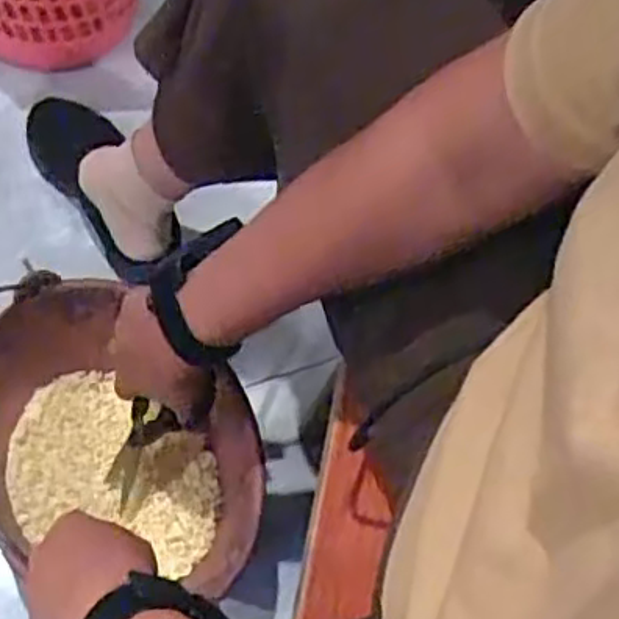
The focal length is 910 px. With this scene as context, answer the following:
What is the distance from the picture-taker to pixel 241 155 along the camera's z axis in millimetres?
746

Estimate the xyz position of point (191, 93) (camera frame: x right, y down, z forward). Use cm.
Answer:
(-8.7, -15.4, 66.8)

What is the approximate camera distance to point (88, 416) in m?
0.792

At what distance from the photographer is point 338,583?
0.576 meters

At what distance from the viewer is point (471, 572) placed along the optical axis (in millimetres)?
347

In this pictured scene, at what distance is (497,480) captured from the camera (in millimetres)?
356

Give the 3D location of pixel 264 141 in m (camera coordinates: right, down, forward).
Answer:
(-0.039, -0.131, 0.745)

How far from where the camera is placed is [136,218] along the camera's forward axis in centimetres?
85.2

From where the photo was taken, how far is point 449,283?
556 millimetres

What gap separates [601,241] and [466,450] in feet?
0.340

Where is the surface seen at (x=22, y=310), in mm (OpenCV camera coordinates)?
(-228, 0, 700)

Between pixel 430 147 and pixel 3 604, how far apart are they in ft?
1.895

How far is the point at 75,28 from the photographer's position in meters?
0.963

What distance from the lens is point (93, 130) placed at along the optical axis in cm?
96.6
